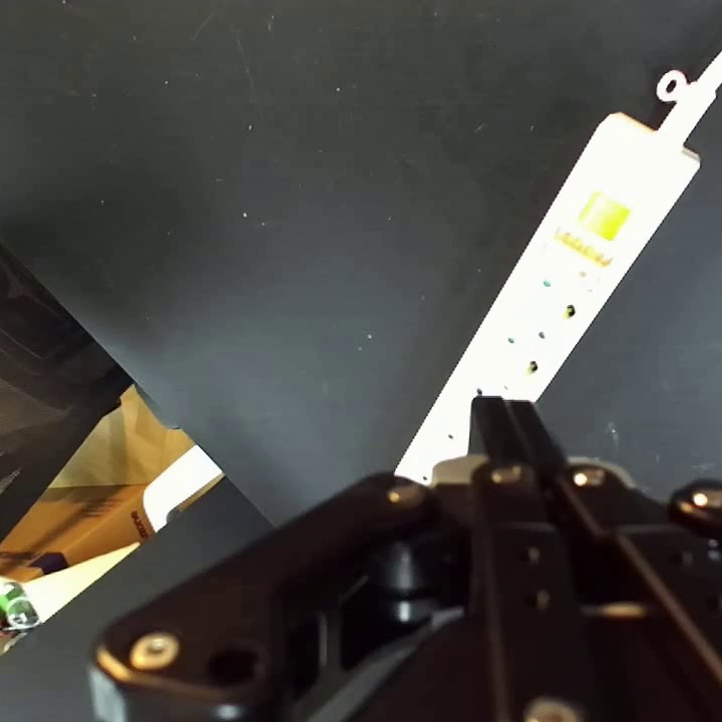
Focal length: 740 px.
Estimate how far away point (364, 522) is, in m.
0.112
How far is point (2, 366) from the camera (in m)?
0.862
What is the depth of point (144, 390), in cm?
64.5
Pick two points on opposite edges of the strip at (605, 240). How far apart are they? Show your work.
Physical size ≈ 5.2 cm
Edges: (551, 206), (636, 259)
Size in the image = √((636 − 551)² + (259 − 206)²) = 100 px
